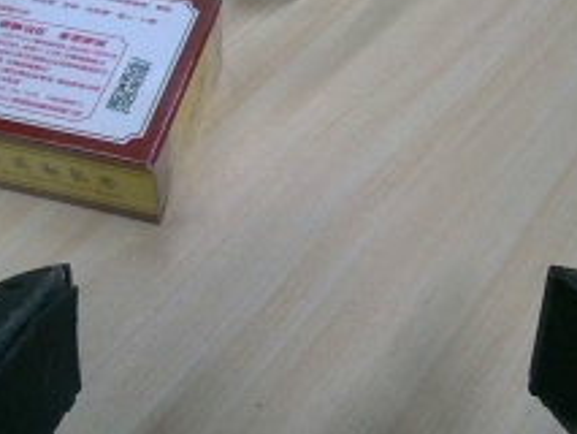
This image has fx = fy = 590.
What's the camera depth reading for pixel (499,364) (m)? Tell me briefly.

Depth: 0.134 m.

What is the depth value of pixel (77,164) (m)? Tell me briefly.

The camera is 0.133 m from pixel (77,164).

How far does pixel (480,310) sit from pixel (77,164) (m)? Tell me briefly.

About 0.100 m apart.

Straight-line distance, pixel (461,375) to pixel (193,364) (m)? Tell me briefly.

About 0.060 m apart.

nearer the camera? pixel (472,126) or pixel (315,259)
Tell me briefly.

Pixel (315,259) is nearer.

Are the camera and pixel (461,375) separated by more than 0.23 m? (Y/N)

N

